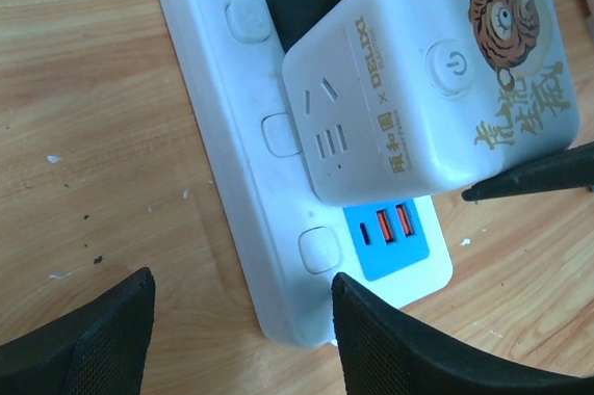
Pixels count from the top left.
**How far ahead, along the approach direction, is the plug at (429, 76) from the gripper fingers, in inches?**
0.5

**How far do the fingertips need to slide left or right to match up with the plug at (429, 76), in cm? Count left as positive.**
-4.4

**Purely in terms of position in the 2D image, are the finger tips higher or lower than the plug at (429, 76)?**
lower

